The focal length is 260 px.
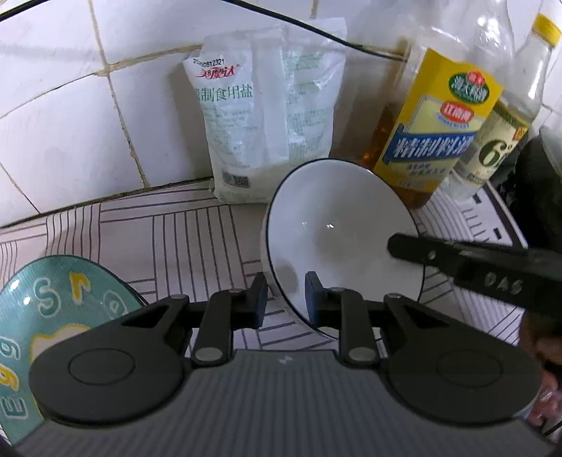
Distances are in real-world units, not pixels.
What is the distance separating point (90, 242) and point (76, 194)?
0.056 meters

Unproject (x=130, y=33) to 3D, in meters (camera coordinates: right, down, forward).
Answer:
(-0.093, -0.112, 0.110)

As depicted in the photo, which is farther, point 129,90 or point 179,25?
point 129,90

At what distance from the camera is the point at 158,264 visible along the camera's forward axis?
18.5 centimetres

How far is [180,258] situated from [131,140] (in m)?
0.102

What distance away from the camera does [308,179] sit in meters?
0.168

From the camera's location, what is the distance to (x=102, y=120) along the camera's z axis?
153 mm

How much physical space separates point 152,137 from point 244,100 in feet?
0.299

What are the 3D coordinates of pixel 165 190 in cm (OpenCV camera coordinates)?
(-10.7, -2.5, 22.1)

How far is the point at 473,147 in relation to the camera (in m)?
0.208

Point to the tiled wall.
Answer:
(53, 123)

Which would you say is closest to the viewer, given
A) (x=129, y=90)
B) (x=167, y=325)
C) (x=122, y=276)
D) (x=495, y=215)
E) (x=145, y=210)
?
(x=167, y=325)

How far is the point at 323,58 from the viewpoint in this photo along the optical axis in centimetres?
13.1

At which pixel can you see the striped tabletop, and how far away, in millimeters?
(176, 243), 197 millimeters

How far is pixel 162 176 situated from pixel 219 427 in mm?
221

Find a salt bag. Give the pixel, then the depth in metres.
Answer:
(267,116), 0.148 metres

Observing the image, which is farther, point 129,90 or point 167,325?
point 129,90

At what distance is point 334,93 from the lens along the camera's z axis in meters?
0.147

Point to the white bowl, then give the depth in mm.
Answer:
[337, 239], 187 mm

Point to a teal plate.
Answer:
[53, 302]

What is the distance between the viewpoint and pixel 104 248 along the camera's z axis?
186 mm

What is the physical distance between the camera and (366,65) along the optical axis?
17.3 centimetres
